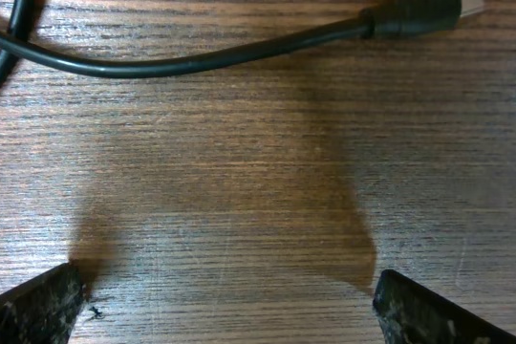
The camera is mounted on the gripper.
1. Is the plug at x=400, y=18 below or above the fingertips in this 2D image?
Above
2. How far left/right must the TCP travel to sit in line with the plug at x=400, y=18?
Right 1.5in
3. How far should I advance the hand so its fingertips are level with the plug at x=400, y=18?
~0.3in
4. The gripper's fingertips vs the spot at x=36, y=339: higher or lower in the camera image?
Higher
